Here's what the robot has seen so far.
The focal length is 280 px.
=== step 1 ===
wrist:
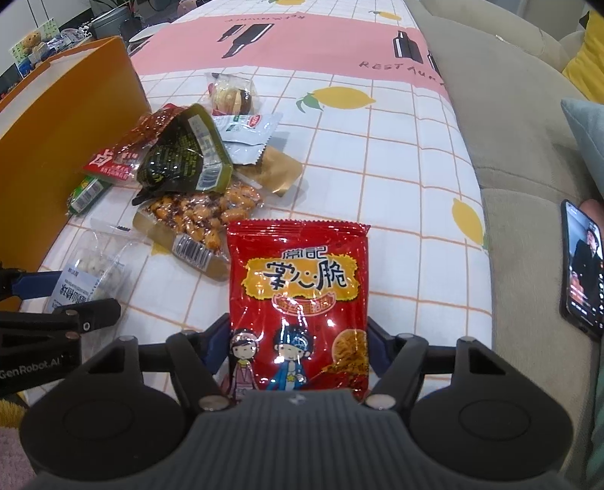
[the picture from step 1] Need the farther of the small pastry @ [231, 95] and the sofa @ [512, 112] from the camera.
sofa
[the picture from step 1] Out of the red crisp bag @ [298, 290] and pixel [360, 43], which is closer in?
red crisp bag @ [298, 290]
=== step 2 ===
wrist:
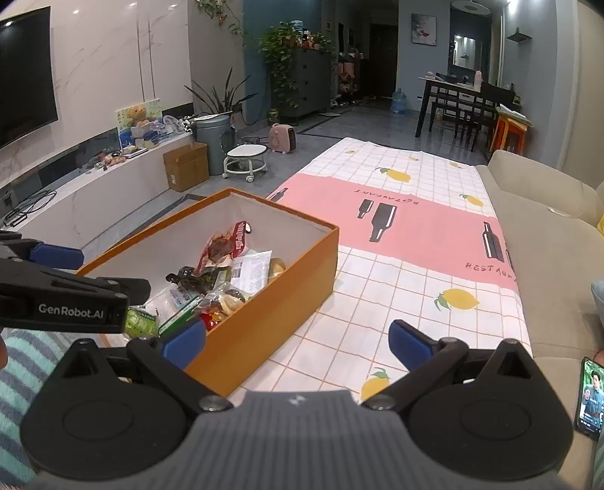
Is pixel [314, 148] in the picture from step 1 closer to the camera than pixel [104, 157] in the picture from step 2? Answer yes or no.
yes
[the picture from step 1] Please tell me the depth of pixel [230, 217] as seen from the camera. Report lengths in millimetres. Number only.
182
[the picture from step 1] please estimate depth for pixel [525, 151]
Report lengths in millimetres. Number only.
260
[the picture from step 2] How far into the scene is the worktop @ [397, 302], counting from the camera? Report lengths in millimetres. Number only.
406
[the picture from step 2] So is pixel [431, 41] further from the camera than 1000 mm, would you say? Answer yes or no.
yes
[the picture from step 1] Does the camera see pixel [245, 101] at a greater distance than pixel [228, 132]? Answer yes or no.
yes
